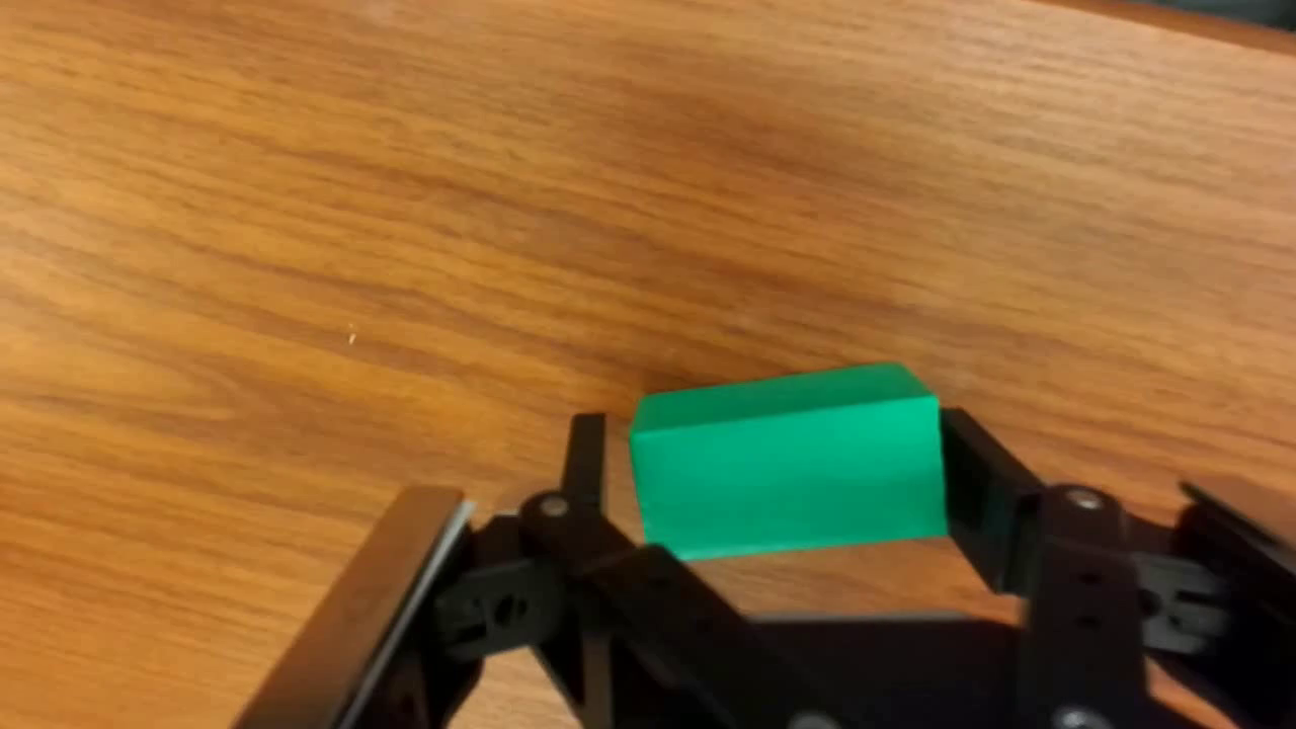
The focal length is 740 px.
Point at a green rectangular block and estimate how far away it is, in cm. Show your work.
Location: (790, 480)
Opposite edges: (633, 478), (942, 446)
Apparent size = √((942 - 633)² + (478 - 446)²) = 311 px
Actual size ≈ 6.1 cm
Distance from the camera = focal length · actual size / apparent size = 740 · 6.1 / 311 = 14.5 cm
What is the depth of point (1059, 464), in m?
0.188
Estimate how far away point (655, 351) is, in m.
0.190
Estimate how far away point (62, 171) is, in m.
0.195
